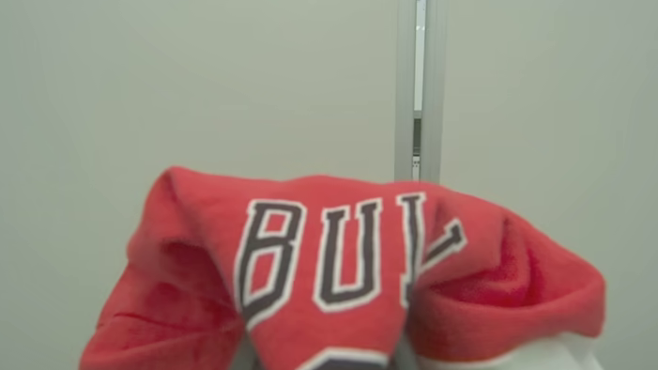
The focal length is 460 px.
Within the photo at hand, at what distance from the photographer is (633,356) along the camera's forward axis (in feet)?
2.777

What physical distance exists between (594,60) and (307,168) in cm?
53.4

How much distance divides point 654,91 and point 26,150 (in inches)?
44.47

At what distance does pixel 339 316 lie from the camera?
0.241 feet

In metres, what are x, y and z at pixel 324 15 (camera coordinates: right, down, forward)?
(-0.009, -0.297, 0.816)

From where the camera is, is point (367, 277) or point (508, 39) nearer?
point (367, 277)

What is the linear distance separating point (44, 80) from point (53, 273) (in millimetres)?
360

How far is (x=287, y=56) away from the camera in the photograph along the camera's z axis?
82.0 cm

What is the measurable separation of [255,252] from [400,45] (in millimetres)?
796

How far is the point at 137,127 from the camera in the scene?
82.1 cm

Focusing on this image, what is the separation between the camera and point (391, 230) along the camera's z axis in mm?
84

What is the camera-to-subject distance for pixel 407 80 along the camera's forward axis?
2.713ft

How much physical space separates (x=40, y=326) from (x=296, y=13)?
75.9cm

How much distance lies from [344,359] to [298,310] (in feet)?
0.035

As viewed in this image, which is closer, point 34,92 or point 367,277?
point 367,277

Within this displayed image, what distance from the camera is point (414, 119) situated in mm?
840

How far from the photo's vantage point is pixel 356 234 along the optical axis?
8.4cm

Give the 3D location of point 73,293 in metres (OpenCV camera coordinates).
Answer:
(-0.485, 0.206, 0.841)

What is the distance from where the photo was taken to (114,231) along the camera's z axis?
834 mm

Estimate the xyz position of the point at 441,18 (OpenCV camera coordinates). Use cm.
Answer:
(19.5, -28.9, 81.7)
